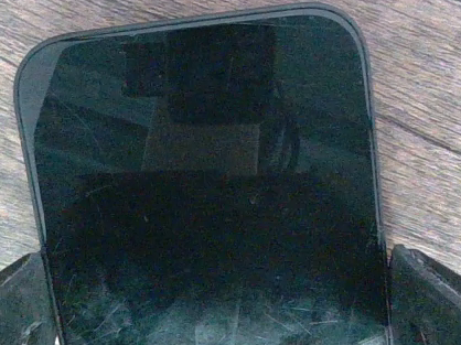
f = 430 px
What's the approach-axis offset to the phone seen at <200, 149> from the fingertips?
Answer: 0.9 centimetres.
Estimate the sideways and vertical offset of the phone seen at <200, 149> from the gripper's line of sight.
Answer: Left 0.5 centimetres / up 2.7 centimetres.
